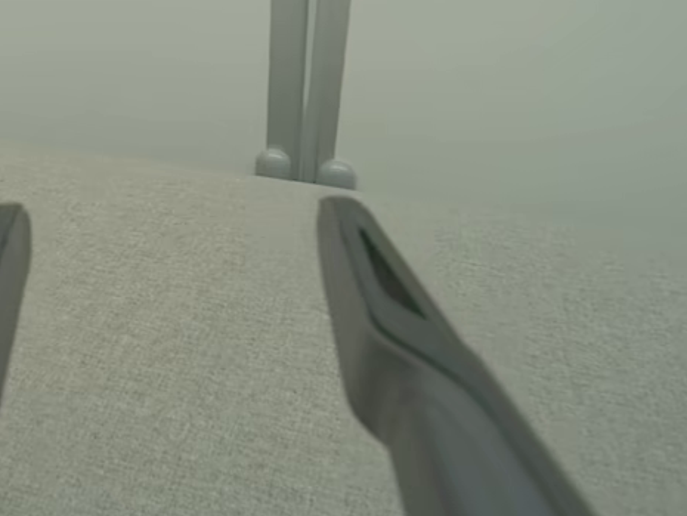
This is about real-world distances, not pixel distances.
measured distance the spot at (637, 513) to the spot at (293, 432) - 12 cm.
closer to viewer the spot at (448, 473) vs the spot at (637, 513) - The spot at (448, 473).
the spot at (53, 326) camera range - 33 cm.
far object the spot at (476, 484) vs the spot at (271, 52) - The spot at (271, 52).
